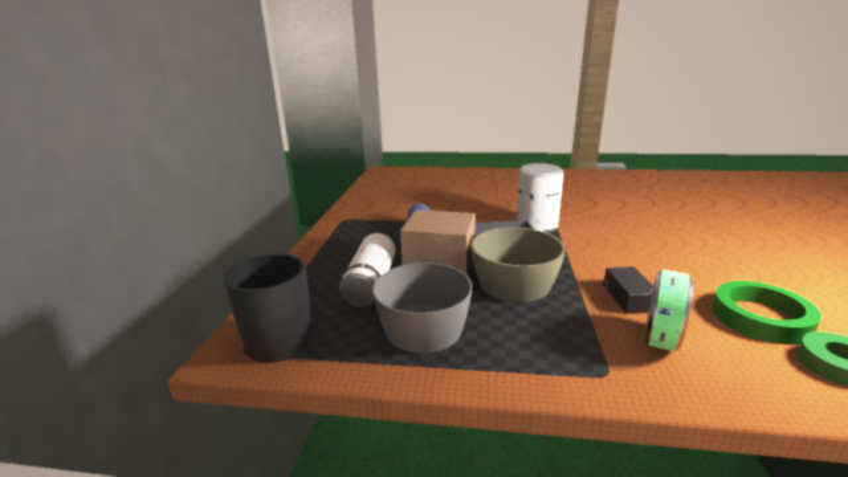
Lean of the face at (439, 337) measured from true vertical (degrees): 13°
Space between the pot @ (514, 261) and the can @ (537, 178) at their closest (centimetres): 11.9 centimeters
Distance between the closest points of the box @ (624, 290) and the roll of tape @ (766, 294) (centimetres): 6.7 centimeters
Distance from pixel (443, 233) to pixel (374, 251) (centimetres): 10.1 centimeters
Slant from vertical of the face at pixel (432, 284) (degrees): 11°
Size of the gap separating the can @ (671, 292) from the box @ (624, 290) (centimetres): 1.4 centimeters
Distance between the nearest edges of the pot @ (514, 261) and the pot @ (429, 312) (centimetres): 4.5 centimeters
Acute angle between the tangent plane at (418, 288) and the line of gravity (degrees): 12°
